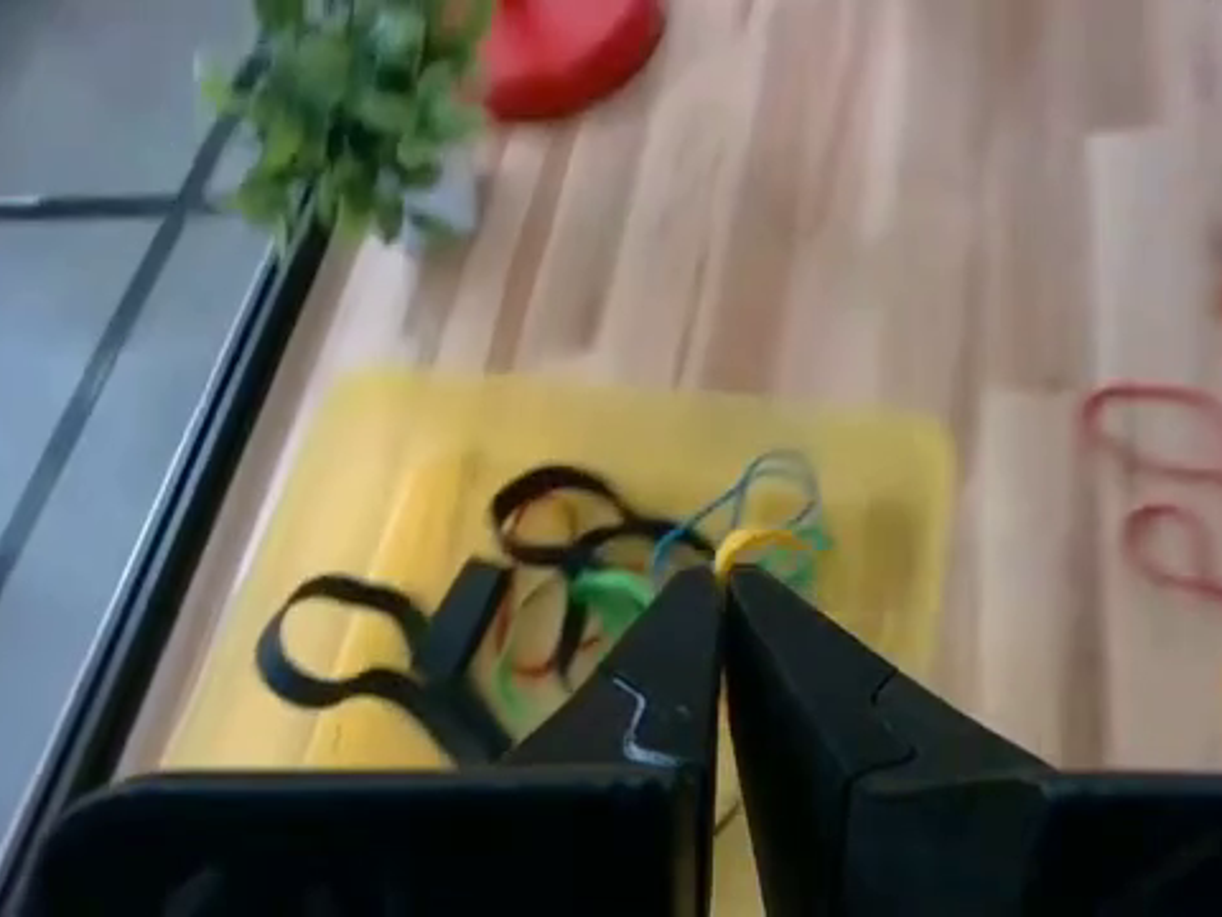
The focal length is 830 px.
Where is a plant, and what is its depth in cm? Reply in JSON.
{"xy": [344, 90], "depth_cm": 34.8}
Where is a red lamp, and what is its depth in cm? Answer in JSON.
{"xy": [566, 47], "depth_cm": 47.0}
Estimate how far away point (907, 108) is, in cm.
42.5
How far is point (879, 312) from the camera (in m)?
0.376
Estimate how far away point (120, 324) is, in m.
1.884
